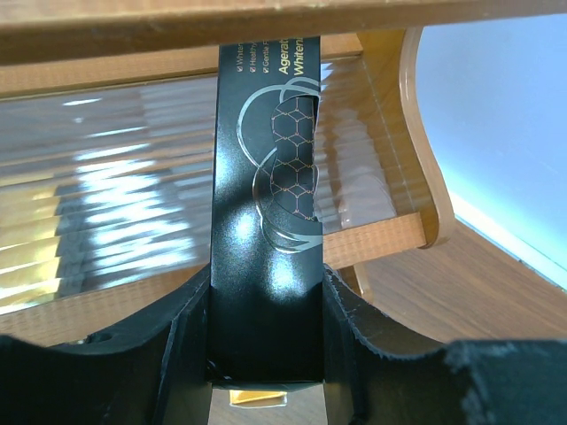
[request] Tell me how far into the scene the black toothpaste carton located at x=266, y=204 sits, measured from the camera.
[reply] Around 4.9 inches
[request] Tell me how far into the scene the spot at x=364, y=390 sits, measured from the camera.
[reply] Around 2.5 inches
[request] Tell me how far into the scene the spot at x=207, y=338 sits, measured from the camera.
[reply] Around 4.5 inches
